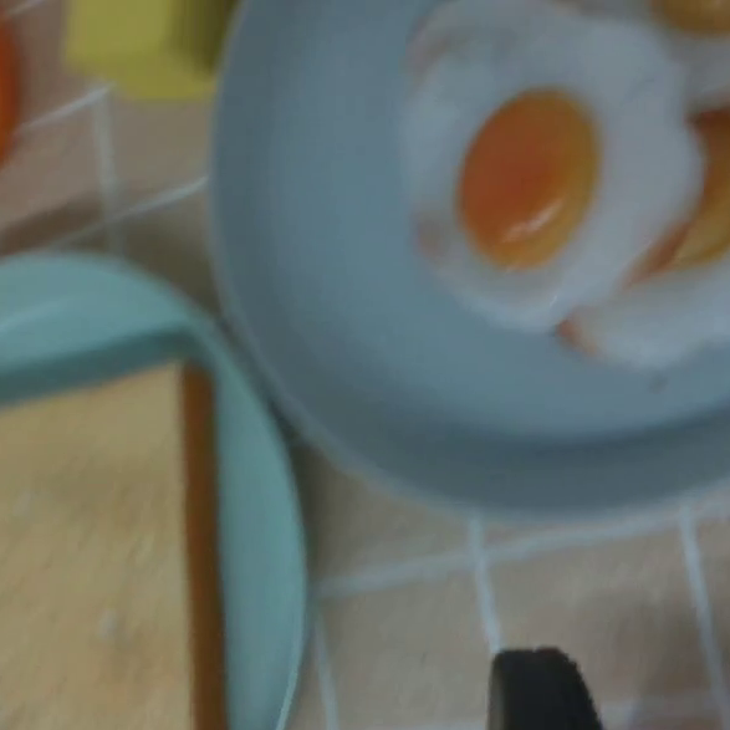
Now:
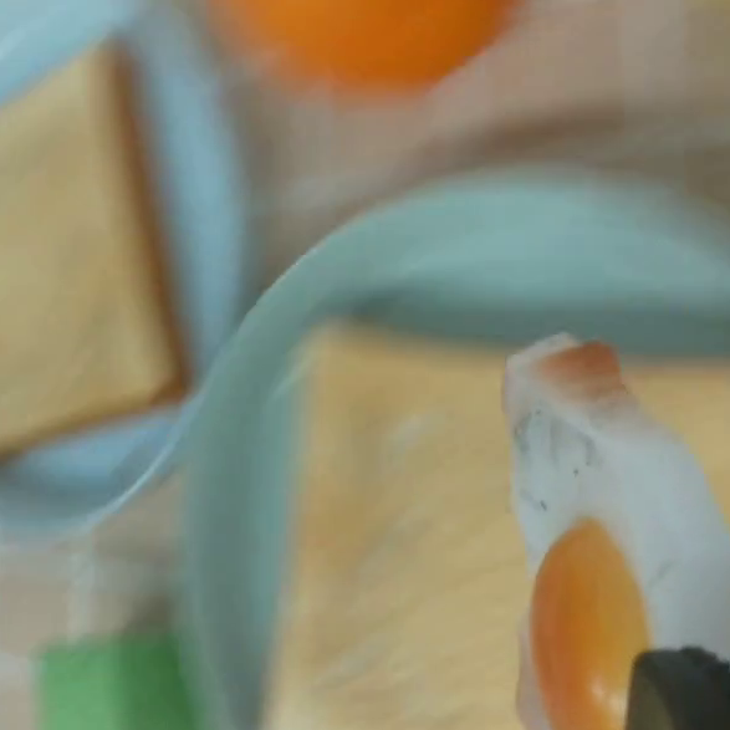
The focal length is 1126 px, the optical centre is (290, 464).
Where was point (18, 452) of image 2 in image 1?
out of view
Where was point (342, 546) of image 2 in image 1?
out of view
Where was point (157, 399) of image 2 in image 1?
out of view
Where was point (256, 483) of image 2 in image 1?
out of view
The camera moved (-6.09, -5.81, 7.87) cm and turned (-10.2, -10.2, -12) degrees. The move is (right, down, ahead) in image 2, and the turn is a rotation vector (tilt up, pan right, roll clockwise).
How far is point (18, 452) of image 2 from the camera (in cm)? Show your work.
Match in image 1: out of view, so can't triangulate
Estimated depth ≈ 37.3 cm
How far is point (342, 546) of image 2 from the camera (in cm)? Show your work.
Match in image 1: out of view, so can't triangulate
Estimated depth ≈ 27.6 cm
